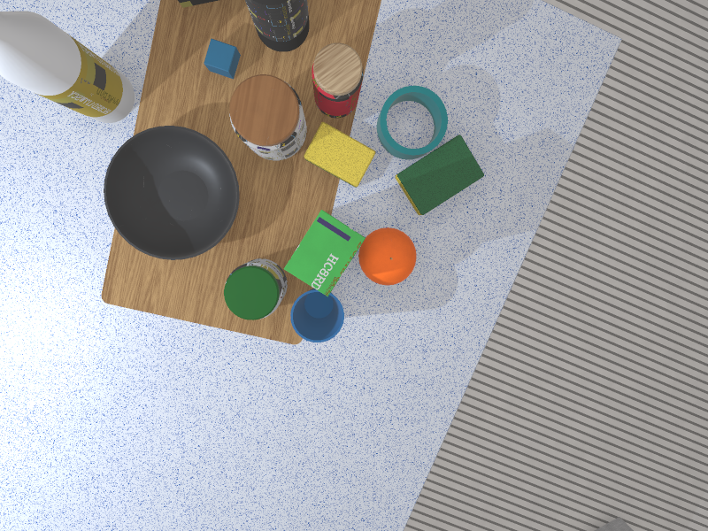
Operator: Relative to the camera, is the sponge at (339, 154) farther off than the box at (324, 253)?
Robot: yes
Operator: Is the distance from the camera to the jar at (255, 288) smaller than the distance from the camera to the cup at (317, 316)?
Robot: yes
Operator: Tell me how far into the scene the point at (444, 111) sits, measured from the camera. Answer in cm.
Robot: 66.9cm
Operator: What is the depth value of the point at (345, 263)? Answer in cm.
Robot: 56.0cm
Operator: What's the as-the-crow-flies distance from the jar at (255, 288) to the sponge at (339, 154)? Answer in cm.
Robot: 22.4cm
